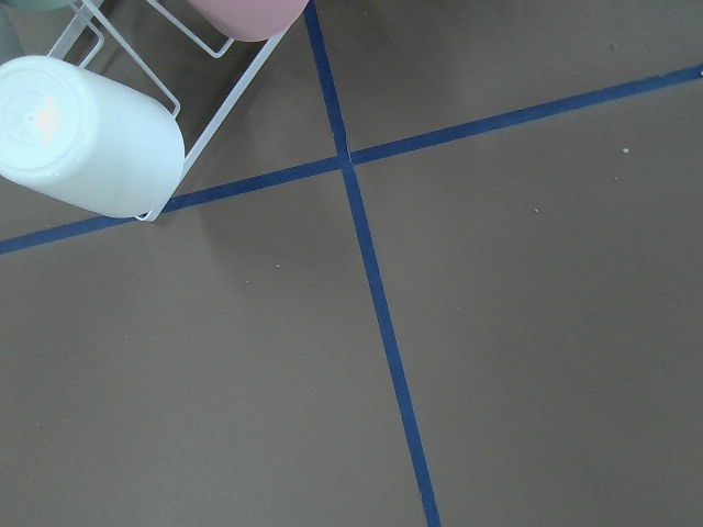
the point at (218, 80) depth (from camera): 383 mm.
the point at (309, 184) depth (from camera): 382 mm.
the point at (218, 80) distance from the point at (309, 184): 104 mm.
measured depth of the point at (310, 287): 383 mm.
